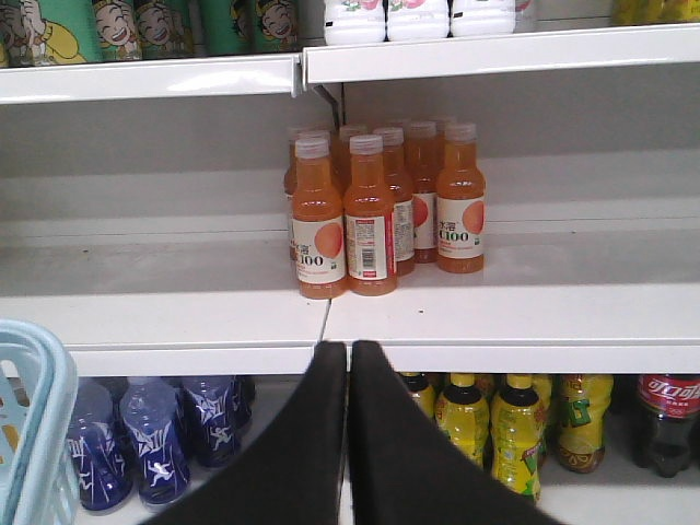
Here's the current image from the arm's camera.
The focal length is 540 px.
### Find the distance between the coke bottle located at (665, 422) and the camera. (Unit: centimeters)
Depth: 72.7 cm.

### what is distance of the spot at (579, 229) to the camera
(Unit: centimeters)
Estimated at 85.5 cm.

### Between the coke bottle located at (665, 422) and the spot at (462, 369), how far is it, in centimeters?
Looks like 35.8 cm.

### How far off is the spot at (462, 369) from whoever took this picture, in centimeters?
57.2 cm from the camera.

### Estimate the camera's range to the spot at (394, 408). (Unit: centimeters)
It's about 8.7 cm away.

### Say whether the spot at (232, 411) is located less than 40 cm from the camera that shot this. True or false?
False

